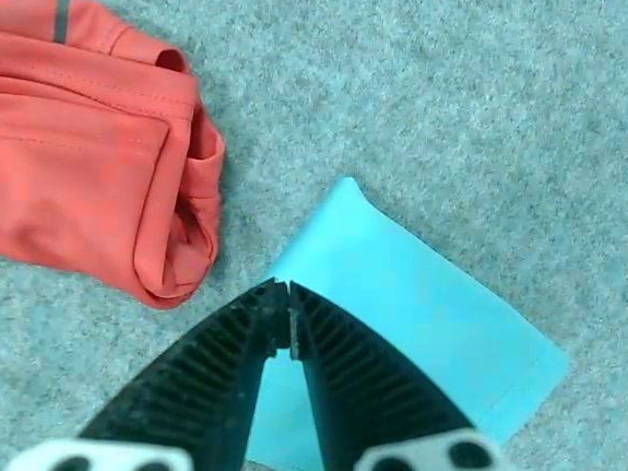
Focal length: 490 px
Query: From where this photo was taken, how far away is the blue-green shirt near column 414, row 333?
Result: 0.25 meters
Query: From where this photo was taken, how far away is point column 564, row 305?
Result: 0.29 meters
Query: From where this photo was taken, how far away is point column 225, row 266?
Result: 0.24 meters
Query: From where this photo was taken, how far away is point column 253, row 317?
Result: 0.12 meters
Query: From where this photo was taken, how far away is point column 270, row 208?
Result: 0.24 meters
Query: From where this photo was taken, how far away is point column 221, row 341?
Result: 0.11 meters
